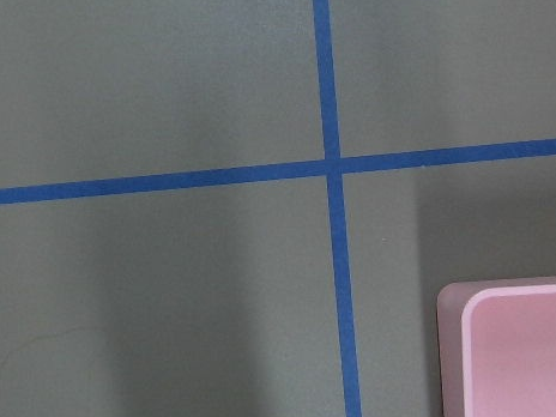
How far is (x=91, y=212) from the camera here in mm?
363

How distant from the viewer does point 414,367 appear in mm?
344

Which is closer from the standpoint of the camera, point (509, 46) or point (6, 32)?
point (509, 46)

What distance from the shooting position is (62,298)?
364 mm

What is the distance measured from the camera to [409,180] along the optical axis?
346 mm

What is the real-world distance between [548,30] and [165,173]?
255 mm

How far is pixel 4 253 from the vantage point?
1.206ft

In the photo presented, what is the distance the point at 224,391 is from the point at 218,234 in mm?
101

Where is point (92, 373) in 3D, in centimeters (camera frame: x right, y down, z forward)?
(-12.0, 10.7, 36.2)

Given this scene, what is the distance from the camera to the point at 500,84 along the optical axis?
0.342m

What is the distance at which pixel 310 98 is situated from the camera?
13.88 inches

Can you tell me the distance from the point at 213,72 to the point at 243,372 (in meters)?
0.192

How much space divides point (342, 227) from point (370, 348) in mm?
79

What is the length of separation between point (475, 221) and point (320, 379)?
140 mm

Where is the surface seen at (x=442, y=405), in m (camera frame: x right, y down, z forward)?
(0.104, 0.125, 0.341)

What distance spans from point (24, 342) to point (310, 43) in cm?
26.6

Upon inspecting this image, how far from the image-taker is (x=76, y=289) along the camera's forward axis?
0.363m

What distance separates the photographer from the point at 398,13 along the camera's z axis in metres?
0.349

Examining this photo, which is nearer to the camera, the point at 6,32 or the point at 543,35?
the point at 543,35

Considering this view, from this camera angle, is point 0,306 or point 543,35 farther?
point 0,306

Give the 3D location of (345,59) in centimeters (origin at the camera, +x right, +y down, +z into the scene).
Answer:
(4.3, -9.4, 35.1)
